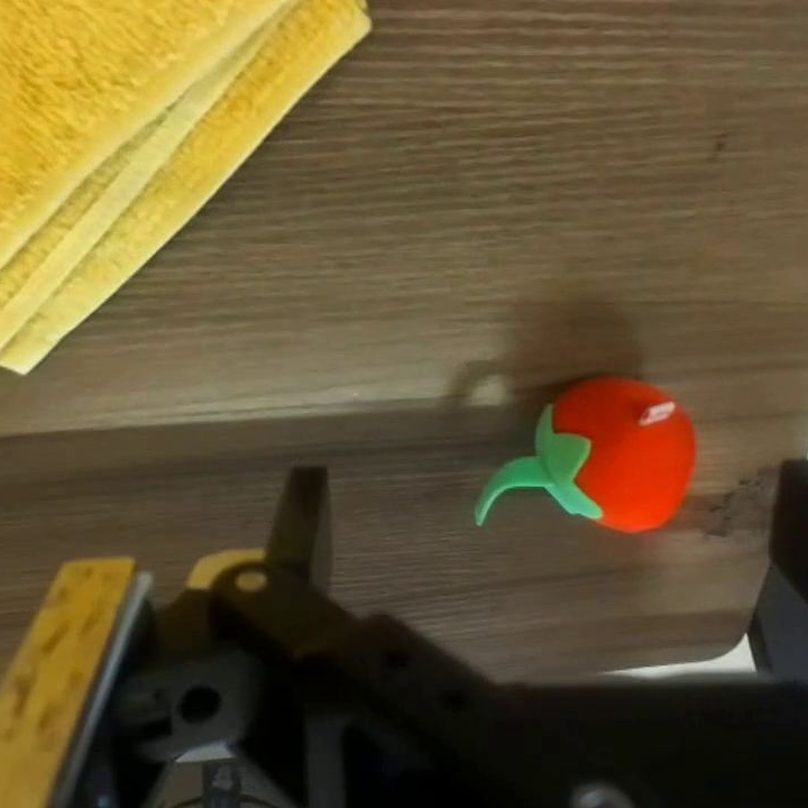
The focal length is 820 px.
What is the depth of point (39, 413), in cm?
27.8
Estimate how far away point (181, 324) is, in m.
0.266
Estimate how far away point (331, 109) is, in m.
0.236
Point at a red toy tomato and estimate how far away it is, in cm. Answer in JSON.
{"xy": [630, 455], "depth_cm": 27.3}
